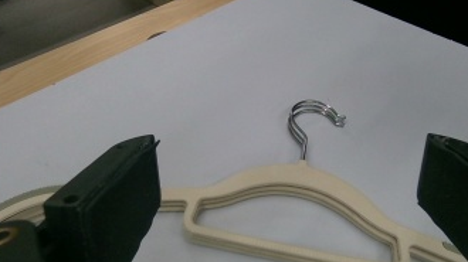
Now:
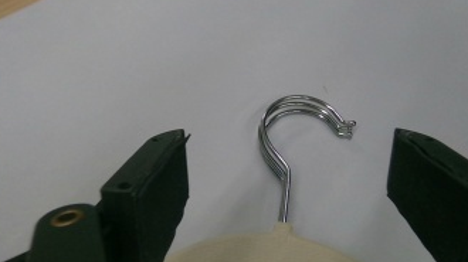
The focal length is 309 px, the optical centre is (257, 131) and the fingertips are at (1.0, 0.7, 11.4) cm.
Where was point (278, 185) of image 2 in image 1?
[299, 146]
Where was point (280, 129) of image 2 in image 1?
[301, 118]
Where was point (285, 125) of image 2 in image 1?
[304, 116]
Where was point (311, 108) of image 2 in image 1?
[318, 108]
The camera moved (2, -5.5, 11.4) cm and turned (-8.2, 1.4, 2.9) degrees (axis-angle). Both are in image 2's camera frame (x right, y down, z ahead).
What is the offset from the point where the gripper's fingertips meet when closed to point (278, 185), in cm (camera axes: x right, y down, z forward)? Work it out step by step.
In image 1: (299, 146)
Lens distortion: small
Corrected for the turn = (299, 146) rotated by (8.2, -1.4, -2.9) degrees = (291, 100)
Disparity in y = 100 − 185 = -85 px
Pixels from centre = 100 − 131 = -31 px
Depth = (focal length × move down − pixels from centre × move ahead) / disparity = (309 × (-5.5) − (-31) × 11.4) / (-85) = (-1699.5 − (-353.4)) / (-85) = -1346.1 / (-85) = 15.8 cm
Right of the camera = (x − centre x) × depth / focal length = (278 − 257) × 15.8 / 309 = 1.1 cm
Down from the camera = (y − centre y) × depth / focal length = (185 − 131) × 15.8 / 309 = 2.8 cm
Offset = (right, down, depth) − fingertips = (1.1, 2.8, 15.8) − (1.0, 0.7, 11.4) = (0.1, 2.1, 4.4) cm
Between the fingers? no
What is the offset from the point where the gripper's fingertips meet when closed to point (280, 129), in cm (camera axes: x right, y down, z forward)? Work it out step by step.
In image 1: (301, 118)
Lens distortion: small
Corrected for the turn = (301, 118) rotated by (8.2, -1.4, -2.9) degrees = (292, 71)
Disparity in y = 71 − 129 = -58 px
Pixels from centre = 71 − 131 = -60 px
Depth = (focal length × move down − pixels from centre × move ahead) / disparity = (309 × (-5.5) − (-60) × 11.4) / (-58) = (-1699.5 − (-684)) / (-58) = -1015.5 / (-58) = 17.5 cm
Right of the camera = (x − centre x) × depth / focal length = (280 − 257) × 17.5 / 309 = 1.3 cm
Down from the camera = (y − centre y) × depth / focal length = (129 − 131) × 17.5 / 309 = -0.1 cm
Offset = (right, down, depth) − fingertips = (1.3, -0.1, 17.5) − (1.0, 0.7, 11.4) = (0.3, -0.8, 6.1) cm
Between the fingers? no
